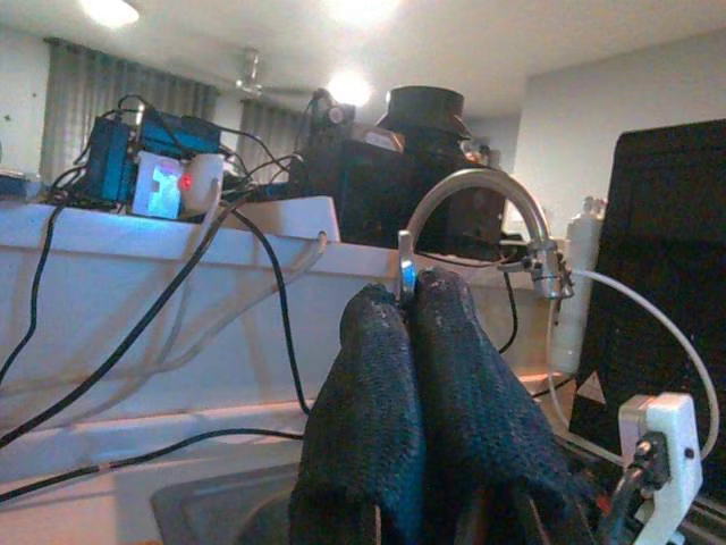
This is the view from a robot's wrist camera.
Find the distance between the point at (208, 420) and the camera. Answer: 48.4 centimeters.
Where along the depth axis is the point at (252, 470), counting from the camera? Answer: 45.2 centimeters.
The point at (171, 202) — depth? Answer: 46.2 centimeters.
please estimate depth for the point at (446, 128) Answer: 75.1 centimeters.
how far is it the point at (171, 202) to the point at (243, 376) Answer: 19.8 centimeters.
